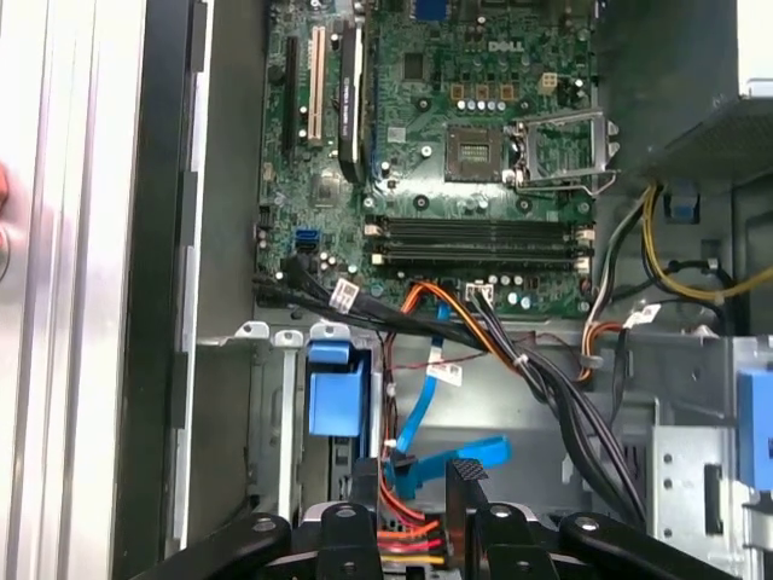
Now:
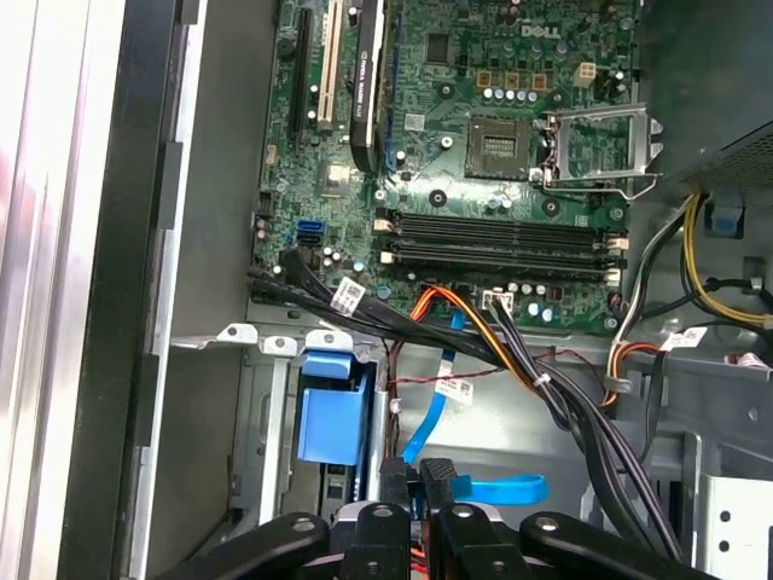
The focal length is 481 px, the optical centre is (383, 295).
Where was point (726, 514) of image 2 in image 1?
[668, 456]
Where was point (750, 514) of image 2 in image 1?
[689, 455]
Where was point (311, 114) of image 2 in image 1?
[301, 132]
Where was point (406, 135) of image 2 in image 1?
[389, 147]
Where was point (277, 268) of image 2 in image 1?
[279, 274]
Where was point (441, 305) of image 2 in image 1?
[429, 299]
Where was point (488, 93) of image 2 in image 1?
[461, 105]
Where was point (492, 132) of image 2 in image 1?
[467, 140]
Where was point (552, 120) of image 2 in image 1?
[521, 126]
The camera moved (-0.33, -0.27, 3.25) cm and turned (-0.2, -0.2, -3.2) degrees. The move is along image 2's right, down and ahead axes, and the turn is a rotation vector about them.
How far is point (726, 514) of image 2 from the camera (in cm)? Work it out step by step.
Match in image 1: (668, 456)
Lens distortion: small
Without the rotation = (668, 456) rotated by (0.2, 0.2, 3.2) degrees = (661, 470)
Disparity in x = 661 - 726 = -65 px
Pixels from centre = 661 - 383 = 278 px
Depth = (focal length × move right - pixels from centre × move ahead) / disparity = (481 × (-0.33) - 278 × 3.25) / (-65) = (-158.73 - 903.5) / (-65) = -1062.23 / (-65) = 16.3 cm
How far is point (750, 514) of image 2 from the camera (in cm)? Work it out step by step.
Match in image 1: (689, 455)
Lens distortion: small
Without the rotation = (689, 455) rotated by (0.2, 0.2, 3.2) degrees = (682, 470)
Disparity in x = 682 - 750 = -68 px
Pixels from centre = 682 - 383 = 299 px
Depth = (focal length × move right - pixels from centre × move ahead) / disparity = (481 × (-0.33) - 299 × 3.25) / (-68) = (-158.73 - 971.75) / (-68) = -1130.48 / (-68) = 16.6 cm
